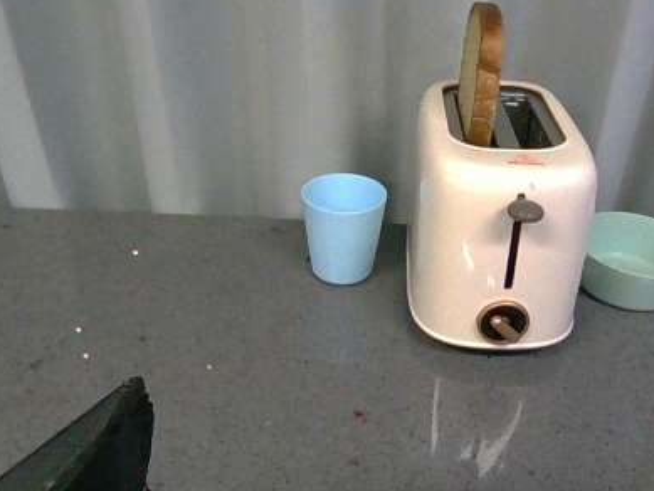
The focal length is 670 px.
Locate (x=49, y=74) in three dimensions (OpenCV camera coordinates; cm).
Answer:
(-27.6, -17.0, 68.9)

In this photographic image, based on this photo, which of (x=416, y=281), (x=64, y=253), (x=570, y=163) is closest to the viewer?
(x=570, y=163)

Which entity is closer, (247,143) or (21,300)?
(21,300)

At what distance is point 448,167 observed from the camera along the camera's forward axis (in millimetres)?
476

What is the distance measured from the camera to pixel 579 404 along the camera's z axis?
494 mm

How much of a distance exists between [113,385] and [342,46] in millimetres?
370

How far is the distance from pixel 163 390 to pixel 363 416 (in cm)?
15.1

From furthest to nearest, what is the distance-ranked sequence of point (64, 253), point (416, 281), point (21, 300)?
point (64, 253) → point (21, 300) → point (416, 281)

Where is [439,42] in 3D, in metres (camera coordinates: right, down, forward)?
(0.108, -0.194, 0.641)

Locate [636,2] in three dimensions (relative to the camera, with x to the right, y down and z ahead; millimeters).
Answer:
(276, -217, 586)

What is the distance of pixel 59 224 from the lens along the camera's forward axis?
0.731m

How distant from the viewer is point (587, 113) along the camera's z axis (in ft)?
2.164

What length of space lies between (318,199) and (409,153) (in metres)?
0.123

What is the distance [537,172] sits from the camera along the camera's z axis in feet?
1.503

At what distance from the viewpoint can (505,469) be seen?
43.9 centimetres

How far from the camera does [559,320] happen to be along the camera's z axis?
20.26 inches

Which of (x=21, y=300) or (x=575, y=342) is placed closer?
(x=575, y=342)

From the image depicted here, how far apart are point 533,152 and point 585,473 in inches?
8.86

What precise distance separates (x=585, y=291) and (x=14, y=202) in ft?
2.020

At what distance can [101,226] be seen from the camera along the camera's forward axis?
2.390 ft

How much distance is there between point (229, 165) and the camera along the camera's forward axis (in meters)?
0.740

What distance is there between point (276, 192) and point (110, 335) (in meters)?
0.253

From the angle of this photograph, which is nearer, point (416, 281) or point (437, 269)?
point (437, 269)
